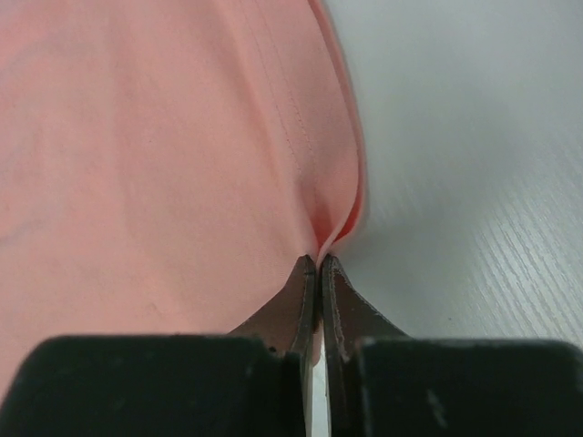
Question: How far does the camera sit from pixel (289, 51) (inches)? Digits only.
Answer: 6

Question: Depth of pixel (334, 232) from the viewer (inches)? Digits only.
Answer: 6

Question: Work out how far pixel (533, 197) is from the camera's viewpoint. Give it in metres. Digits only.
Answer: 0.12

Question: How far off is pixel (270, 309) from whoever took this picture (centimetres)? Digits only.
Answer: 9

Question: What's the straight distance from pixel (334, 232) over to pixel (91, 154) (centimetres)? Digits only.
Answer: 12

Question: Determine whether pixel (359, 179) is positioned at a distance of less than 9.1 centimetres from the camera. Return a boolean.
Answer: False

